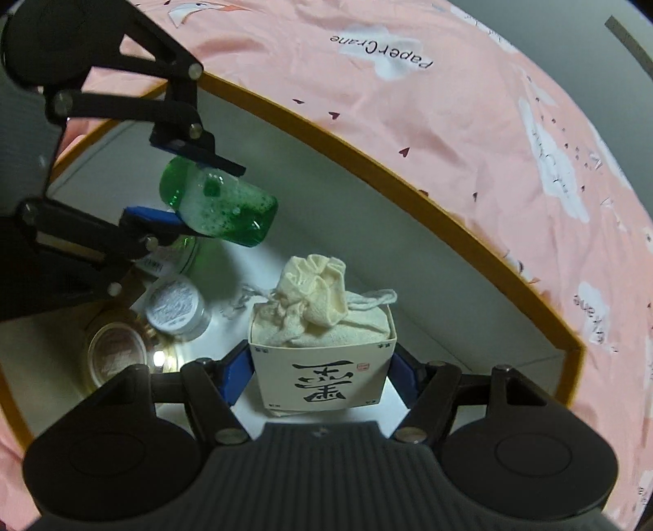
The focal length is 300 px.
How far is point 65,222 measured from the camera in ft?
0.25

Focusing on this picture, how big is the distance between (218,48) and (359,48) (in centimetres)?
21.4

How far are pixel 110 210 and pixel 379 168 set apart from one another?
0.19 m

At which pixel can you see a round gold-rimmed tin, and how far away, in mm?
(118, 347), 175 mm

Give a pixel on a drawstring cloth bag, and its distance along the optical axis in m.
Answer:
[314, 302], 0.115 m

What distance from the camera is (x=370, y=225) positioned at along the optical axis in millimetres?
177

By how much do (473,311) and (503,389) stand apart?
103 mm

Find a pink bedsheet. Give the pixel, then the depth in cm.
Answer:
[449,123], 31.5 cm

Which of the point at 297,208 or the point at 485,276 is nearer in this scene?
the point at 485,276

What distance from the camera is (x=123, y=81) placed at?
236 millimetres

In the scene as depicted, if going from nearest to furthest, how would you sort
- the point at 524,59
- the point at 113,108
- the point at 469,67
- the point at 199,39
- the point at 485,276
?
1. the point at 113,108
2. the point at 485,276
3. the point at 199,39
4. the point at 469,67
5. the point at 524,59

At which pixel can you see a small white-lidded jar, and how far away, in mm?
(178, 306), 188 mm

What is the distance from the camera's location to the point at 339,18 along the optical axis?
37.8 cm

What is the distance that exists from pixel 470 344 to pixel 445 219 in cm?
10.5

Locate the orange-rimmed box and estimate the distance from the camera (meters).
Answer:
(359, 162), 0.144 meters

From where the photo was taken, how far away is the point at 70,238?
81mm

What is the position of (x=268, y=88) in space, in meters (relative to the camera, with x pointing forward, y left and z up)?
(0.266, 0.053, 0.188)

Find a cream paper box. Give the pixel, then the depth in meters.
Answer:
(323, 376), 0.125 meters

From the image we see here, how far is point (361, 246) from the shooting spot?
0.20m

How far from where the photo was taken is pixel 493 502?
3.5cm

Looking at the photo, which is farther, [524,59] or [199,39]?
[524,59]

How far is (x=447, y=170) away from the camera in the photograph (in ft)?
0.99

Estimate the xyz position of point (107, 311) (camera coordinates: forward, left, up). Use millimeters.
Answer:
(186, 158, -27)
